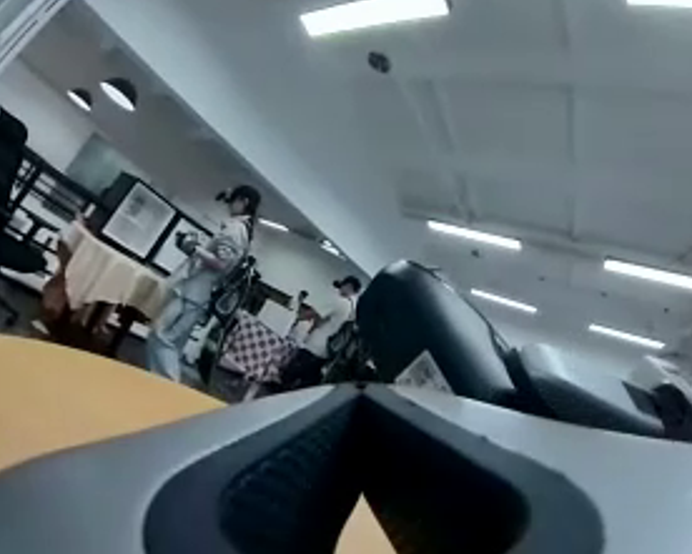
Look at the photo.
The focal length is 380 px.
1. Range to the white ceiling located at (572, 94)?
About 272 centimeters from the camera.
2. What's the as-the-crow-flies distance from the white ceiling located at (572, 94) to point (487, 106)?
It's about 90 centimeters.
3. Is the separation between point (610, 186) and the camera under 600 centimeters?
Yes
